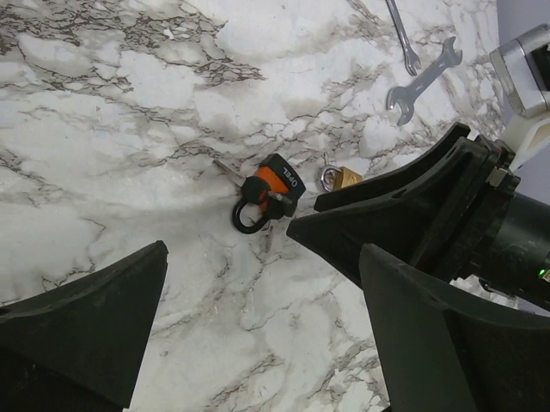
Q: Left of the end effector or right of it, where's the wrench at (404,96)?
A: right
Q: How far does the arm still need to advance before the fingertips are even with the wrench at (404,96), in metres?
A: 0.314
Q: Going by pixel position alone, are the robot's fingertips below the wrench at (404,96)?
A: yes
